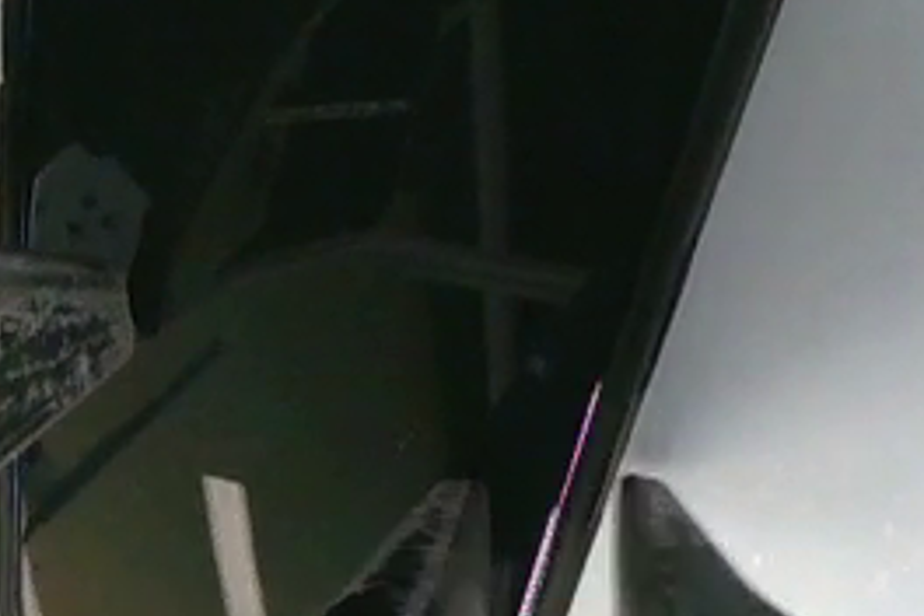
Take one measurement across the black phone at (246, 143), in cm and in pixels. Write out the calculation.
Actual span ≈ 7.7 cm
Endpoints: (5, 69), (681, 277)
Span in pixels = √((681 - 5)² + (277 - 69)²) = 707 px
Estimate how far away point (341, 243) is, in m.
0.144
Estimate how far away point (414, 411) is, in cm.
15.1
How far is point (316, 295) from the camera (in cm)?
14.9
